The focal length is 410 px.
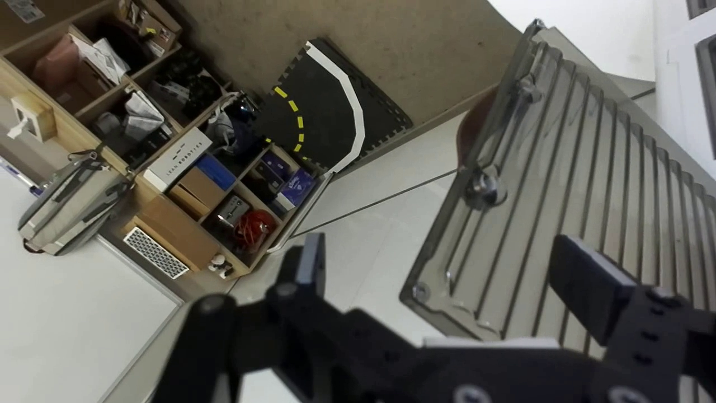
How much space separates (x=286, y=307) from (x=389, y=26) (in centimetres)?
183.6

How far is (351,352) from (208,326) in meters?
0.037

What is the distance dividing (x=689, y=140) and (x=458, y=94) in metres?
1.573

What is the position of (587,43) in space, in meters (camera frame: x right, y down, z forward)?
(0.416, -0.288, 0.746)

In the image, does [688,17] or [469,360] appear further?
[688,17]

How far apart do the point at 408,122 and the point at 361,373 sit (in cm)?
207.7

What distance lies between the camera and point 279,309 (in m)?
0.108

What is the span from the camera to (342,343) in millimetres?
88

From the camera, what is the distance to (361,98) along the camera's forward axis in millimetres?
2123

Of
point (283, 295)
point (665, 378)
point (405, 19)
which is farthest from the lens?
point (405, 19)

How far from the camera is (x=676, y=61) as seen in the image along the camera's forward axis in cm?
43.9

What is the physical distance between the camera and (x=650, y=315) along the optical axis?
101mm

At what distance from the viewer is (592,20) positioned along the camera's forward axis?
2.351 feet

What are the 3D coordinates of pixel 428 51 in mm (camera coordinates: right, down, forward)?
(304, -646, 1765)

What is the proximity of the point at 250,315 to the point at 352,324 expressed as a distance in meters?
0.033

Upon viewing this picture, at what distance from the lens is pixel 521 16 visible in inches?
30.13

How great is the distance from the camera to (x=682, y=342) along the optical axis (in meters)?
0.090

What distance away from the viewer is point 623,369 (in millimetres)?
80

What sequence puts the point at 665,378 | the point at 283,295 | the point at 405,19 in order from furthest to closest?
1. the point at 405,19
2. the point at 283,295
3. the point at 665,378

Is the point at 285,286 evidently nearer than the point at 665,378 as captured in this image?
No

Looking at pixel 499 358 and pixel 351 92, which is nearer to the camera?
pixel 499 358

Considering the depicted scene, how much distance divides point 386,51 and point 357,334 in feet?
6.261

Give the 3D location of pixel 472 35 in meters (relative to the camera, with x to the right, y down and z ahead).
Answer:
(0.456, -0.665, 1.639)
